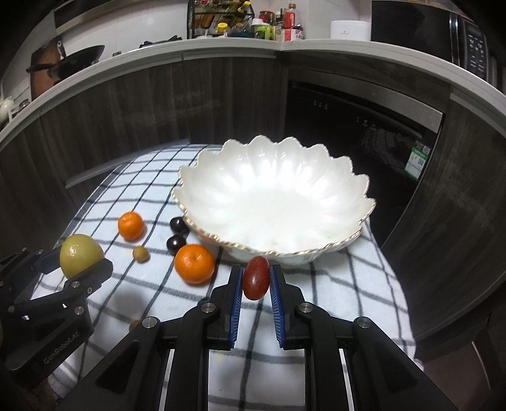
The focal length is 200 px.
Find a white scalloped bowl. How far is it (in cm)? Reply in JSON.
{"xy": [287, 203], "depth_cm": 31.7}
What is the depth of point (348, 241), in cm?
18.1
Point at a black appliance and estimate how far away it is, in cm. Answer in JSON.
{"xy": [387, 147], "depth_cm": 38.3}
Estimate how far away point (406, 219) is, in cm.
38.4
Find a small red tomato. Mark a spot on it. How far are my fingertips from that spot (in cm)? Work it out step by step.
Where the fingertips would meet: pixel (257, 271), depth: about 12.9 cm
Small red tomato: pixel (255, 280), depth: about 11.0 cm
Forward = object depth - fingertip depth = 11.0 - 12.9 = -1.9 cm
Right of the fingertips: about -0.1 cm
Down from the fingertips: about 0.0 cm
Distance = sqrt(forward^2 + right^2 + down^2) = sqrt((-1.9)^2 + (-0.1)^2 + 0.0^2) = 1.9 cm
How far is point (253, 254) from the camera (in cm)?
17.5
